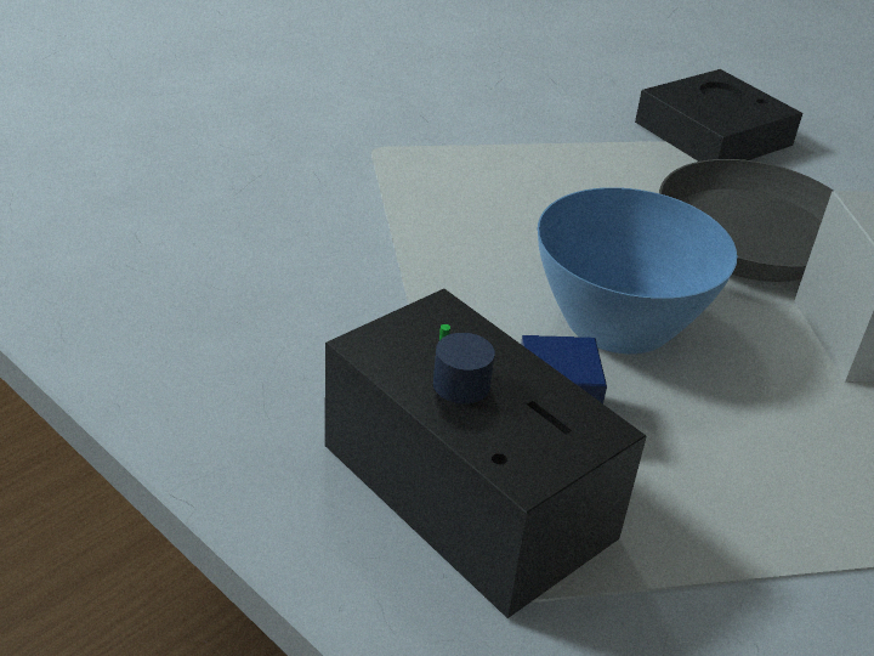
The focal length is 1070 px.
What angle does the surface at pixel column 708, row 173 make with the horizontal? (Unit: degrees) 59
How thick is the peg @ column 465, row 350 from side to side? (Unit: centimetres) 2.5
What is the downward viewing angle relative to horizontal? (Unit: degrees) 38
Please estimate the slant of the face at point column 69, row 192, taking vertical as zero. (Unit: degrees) 90
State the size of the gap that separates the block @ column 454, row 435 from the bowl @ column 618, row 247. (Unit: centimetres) 7.2
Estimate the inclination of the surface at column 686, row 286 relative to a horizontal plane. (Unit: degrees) 63
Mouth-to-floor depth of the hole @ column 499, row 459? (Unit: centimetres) 0.4
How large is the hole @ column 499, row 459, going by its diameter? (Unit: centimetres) 0.7
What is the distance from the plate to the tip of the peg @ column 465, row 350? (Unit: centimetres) 1.9
